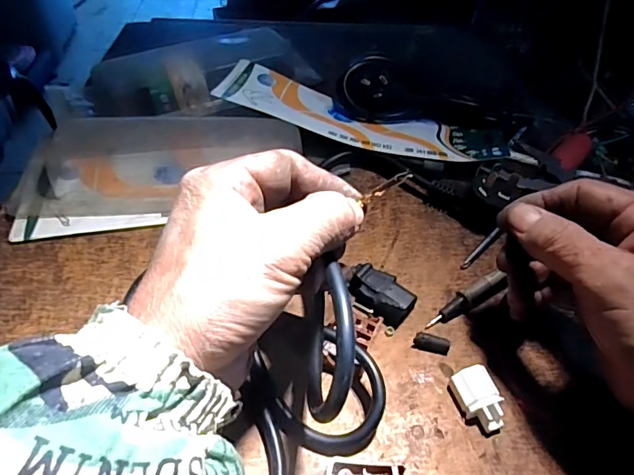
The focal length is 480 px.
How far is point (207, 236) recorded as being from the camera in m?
0.193

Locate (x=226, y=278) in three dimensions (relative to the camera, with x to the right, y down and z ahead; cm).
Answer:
(-3.4, 1.5, 18.3)

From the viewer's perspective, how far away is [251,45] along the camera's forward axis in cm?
47.1

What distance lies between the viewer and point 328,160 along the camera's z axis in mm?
388

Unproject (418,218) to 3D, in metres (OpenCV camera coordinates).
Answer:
(0.079, -0.015, 0.365)

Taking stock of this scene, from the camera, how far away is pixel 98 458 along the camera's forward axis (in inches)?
5.89

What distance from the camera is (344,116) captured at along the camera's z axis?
0.433m

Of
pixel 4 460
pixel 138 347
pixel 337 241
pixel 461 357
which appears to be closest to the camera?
pixel 4 460

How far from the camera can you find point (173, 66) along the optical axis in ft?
1.423

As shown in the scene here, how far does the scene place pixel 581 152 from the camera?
377mm

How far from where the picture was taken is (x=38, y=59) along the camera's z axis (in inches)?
81.48

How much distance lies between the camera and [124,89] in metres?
0.415

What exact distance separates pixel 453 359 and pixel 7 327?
268 millimetres

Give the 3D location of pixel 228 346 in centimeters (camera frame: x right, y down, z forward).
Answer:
(-3.3, 4.1, 18.4)

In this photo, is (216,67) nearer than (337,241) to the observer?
No

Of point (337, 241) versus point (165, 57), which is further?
point (165, 57)

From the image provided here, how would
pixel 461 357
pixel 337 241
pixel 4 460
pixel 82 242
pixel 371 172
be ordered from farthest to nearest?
1. pixel 371 172
2. pixel 82 242
3. pixel 461 357
4. pixel 337 241
5. pixel 4 460

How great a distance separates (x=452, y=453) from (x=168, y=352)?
16.3cm

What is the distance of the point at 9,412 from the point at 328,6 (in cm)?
176.1

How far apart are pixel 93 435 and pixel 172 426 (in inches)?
1.06

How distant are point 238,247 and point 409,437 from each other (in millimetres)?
147

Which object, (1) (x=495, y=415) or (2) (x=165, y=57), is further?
(2) (x=165, y=57)
